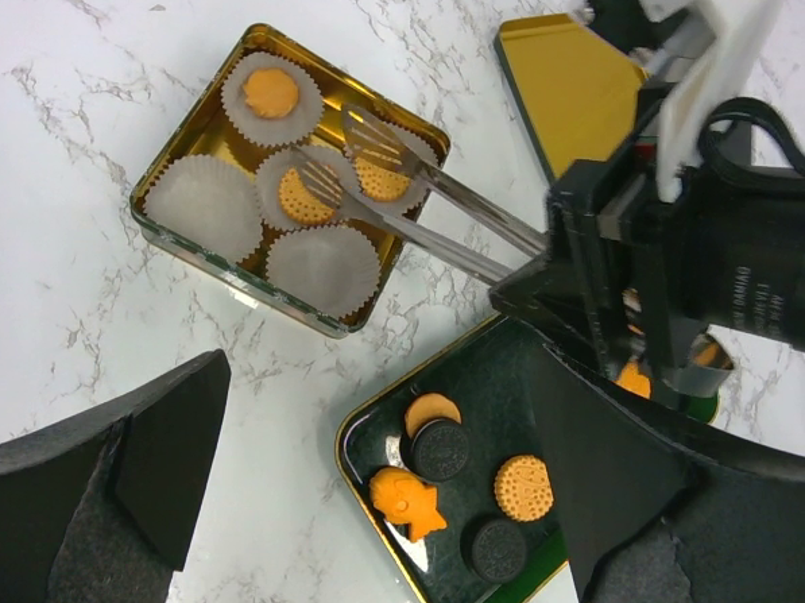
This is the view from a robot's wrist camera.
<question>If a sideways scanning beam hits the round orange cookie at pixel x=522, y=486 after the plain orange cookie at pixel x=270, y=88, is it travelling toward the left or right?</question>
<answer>Right</answer>
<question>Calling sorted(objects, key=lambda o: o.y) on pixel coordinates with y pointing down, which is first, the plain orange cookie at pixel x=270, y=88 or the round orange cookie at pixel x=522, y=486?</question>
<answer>The plain orange cookie</answer>
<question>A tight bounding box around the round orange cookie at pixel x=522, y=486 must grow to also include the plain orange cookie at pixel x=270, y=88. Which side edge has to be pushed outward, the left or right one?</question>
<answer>Left</answer>
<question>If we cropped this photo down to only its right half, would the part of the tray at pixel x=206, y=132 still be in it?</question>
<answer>No</answer>
